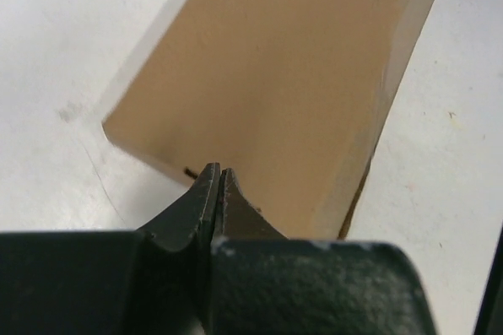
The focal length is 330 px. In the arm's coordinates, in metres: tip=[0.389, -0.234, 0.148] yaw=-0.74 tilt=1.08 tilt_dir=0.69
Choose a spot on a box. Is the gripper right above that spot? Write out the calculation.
Box: pixel (271, 78)
Where the gripper would land: (185, 183)
Gap right in the image ≈ 0.058 m
Gap up in the image ≈ 0.080 m
Image right, in the arm's axes = (cos(yaw), sin(yaw)) = (cos(-0.74), sin(-0.74)) = (0.738, -0.674)
Image up, in the arm's axes = (-sin(yaw), cos(yaw)) = (0.674, 0.738)
Move = gap right × image right + gap up × image up = 0.058 × (0.738, -0.674) + 0.080 × (0.674, 0.738) = (0.097, 0.020) m
New position = tip + move = (0.389, -0.234) + (0.097, 0.020) = (0.486, -0.214) m
Distance to move = √(0.097² + 0.020²) = 0.099 m
Lined up (within 0.02 m)? 0.099 ≥ 0.02, so no
